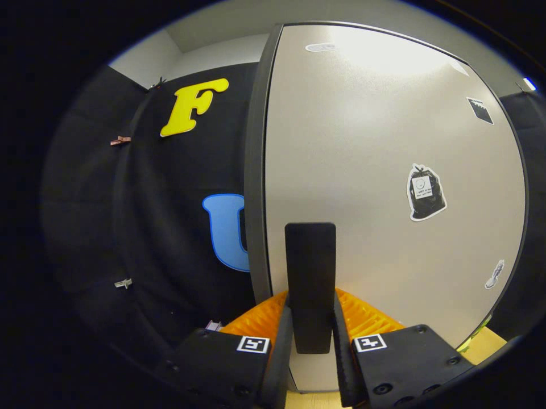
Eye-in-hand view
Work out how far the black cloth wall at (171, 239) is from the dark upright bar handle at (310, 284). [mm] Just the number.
718

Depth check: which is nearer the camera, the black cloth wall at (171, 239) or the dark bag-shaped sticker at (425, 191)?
dark bag-shaped sticker

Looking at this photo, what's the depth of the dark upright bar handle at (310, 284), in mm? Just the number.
94

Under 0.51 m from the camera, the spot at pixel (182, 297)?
No.

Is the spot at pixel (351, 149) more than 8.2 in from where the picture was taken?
No.

